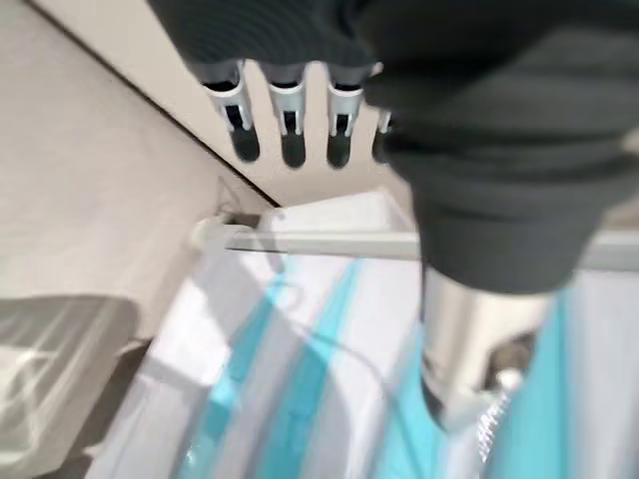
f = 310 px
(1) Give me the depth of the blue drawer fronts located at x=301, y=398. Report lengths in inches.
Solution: It's roughly 11.9 in from the lens.
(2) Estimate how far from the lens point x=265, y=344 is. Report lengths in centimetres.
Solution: 38.4 cm.
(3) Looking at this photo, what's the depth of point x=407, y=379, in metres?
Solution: Looks like 0.254 m.
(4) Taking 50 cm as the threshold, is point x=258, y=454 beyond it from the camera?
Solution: no
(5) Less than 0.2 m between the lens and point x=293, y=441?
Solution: no
